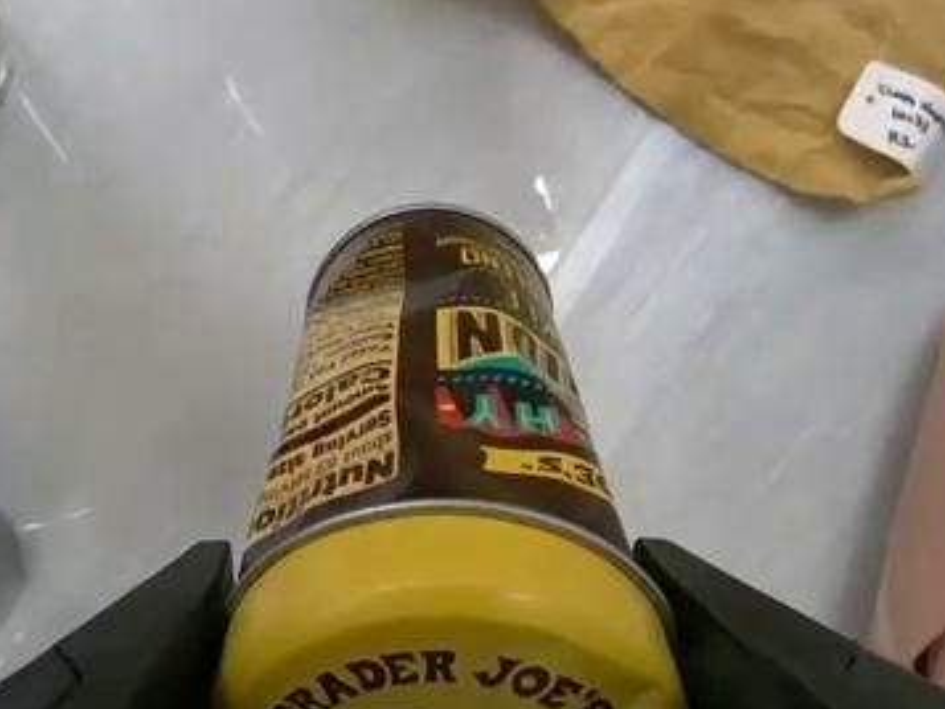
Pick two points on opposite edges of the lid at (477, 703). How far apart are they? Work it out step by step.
Actual span ≈ 4.3 cm
Edges: (218, 703), (681, 703)
Apparent span = 681 - 218 = 463 px
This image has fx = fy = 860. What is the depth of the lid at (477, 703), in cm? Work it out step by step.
Depth = focal length · actual span / apparent span = 860 · 4.3 / 463 = 8.0 cm
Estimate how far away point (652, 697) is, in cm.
7.7
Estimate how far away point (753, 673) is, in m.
0.074
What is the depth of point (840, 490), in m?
0.324
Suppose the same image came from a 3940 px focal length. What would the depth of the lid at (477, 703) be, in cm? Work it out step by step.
Depth = focal length · actual span / apparent span = 3940 · 4.3 / 463 = 36.6 cm
